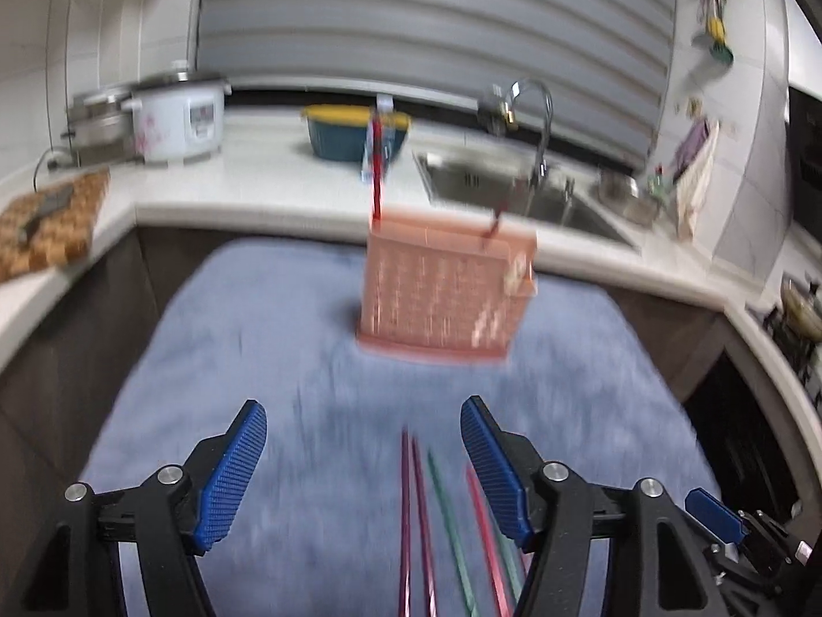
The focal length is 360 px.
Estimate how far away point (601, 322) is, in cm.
48.1
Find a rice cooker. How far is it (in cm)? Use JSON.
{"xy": [176, 116], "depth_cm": 63.5}
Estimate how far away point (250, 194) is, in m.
0.595
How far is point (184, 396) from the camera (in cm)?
31.2
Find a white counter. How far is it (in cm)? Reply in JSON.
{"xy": [256, 175], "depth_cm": 67.8}
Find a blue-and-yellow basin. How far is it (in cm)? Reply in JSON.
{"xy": [354, 130], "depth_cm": 70.8}
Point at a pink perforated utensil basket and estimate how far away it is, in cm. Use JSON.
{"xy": [447, 292], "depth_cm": 34.4}
